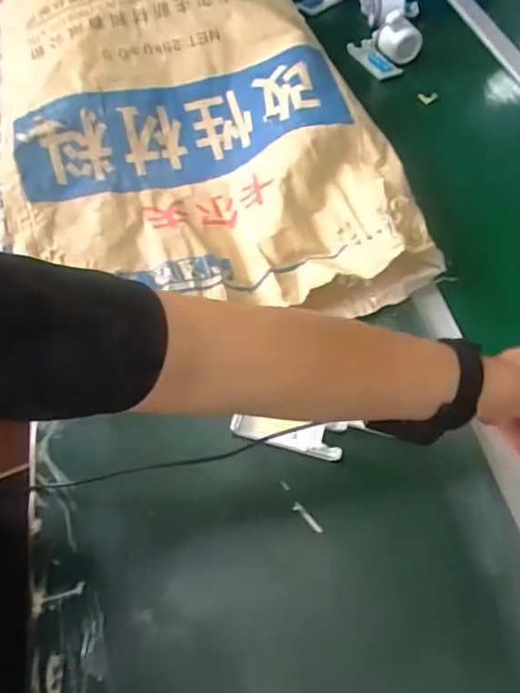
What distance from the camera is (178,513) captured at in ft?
1.65

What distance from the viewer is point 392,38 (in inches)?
35.59

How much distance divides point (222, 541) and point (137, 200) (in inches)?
16.24

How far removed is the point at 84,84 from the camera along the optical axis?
0.74 m

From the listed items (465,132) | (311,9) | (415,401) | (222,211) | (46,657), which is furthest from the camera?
(311,9)

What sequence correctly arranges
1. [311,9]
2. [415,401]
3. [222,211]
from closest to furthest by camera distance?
[415,401] → [222,211] → [311,9]

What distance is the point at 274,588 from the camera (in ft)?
1.58

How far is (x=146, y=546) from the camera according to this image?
0.49 meters

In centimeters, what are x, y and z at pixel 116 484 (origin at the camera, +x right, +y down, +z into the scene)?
(-12.7, 12.2, 50.8)

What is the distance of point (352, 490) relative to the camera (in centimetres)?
53.2

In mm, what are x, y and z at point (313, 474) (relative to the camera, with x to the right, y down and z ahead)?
(50, 119, 531)

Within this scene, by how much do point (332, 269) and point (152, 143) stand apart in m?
0.32

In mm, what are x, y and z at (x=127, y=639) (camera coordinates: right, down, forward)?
(-102, 226, 454)

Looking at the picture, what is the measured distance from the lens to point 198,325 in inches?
12.86

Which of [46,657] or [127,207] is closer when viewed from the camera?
[46,657]

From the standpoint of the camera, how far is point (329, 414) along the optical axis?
0.38 meters

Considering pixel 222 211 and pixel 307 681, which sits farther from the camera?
pixel 222 211

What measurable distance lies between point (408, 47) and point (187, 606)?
92.2 cm

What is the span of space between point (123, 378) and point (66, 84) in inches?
24.16

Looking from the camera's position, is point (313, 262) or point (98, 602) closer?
point (98, 602)

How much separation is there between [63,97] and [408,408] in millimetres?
609

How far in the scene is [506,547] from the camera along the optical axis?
500mm

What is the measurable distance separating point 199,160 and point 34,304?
1.644 ft
